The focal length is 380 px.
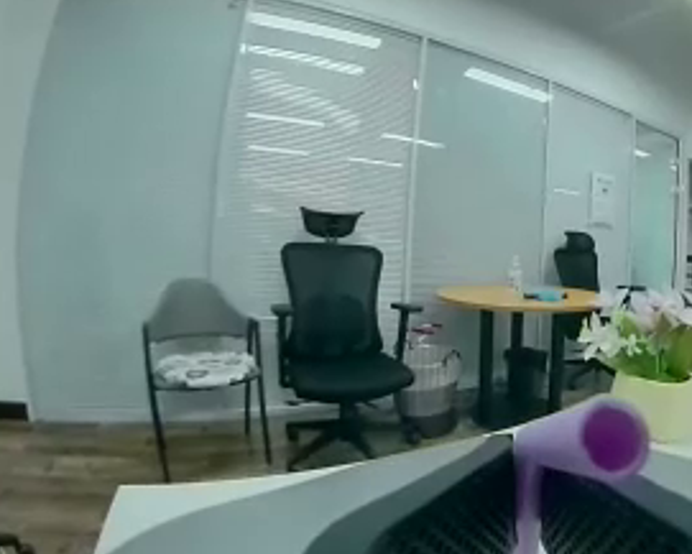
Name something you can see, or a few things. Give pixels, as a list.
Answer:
- purple straw (527,529)

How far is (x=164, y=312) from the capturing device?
1.909m

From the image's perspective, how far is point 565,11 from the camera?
246.6 centimetres

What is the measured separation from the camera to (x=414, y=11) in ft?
7.479

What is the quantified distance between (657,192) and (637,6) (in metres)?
1.966

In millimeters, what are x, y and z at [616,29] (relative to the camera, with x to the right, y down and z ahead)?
(2346, -2431, 2587)

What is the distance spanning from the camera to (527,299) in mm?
1766

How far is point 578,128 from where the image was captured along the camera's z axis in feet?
8.531

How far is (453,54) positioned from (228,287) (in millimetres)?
2033

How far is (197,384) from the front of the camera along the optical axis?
5.206 ft

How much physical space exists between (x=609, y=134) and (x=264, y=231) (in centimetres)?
288.9

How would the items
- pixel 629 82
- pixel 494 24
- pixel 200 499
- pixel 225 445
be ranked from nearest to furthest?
pixel 200 499, pixel 225 445, pixel 494 24, pixel 629 82

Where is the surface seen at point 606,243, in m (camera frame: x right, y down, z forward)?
(2.195, -0.274, 2.775)

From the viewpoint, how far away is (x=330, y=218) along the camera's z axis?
2214mm

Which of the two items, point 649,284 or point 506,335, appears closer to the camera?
point 506,335

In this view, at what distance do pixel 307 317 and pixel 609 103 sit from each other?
3025 millimetres

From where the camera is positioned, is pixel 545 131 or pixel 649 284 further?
pixel 649 284

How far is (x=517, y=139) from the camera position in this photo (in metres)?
2.495
